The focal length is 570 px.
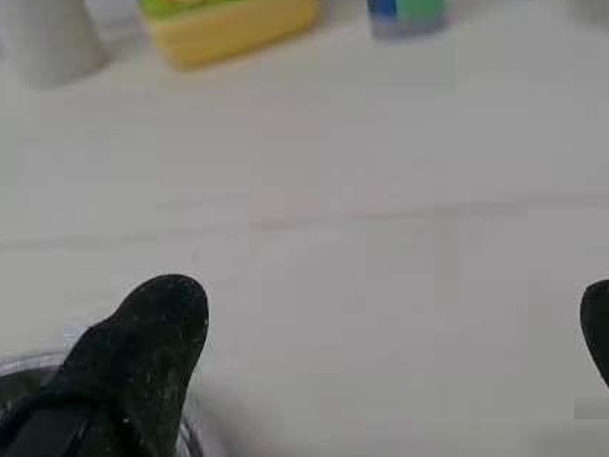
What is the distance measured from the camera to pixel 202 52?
461 mm

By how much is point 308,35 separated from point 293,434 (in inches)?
15.56

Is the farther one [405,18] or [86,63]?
[86,63]

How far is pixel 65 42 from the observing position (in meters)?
0.49

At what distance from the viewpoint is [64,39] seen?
1.588 ft

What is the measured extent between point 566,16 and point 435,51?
113 millimetres

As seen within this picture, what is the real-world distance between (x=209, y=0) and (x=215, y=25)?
0.060 ft

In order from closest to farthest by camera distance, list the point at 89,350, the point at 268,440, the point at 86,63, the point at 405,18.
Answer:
the point at 89,350 → the point at 268,440 → the point at 405,18 → the point at 86,63

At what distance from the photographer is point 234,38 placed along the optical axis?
461 mm

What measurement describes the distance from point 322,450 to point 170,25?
371 millimetres

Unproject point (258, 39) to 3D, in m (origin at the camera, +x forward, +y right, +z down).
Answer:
(0.469, -0.036, -0.152)

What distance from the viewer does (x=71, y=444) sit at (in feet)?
0.20

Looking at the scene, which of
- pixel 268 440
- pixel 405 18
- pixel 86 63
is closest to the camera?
pixel 268 440

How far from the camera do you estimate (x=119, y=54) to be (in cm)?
54.5

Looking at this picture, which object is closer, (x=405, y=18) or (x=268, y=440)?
(x=268, y=440)

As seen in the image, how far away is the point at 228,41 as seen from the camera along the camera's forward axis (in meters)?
0.46

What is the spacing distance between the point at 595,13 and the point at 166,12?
314mm

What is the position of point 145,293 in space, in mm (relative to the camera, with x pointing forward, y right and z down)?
(94, -26, 11)

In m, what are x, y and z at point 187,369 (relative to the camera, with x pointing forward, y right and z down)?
(0.093, -0.019, 0.023)

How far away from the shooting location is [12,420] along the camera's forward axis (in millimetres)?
65

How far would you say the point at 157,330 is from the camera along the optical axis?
3.28 inches

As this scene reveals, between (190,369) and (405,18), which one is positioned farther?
(405,18)

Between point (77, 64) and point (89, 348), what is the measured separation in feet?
1.56
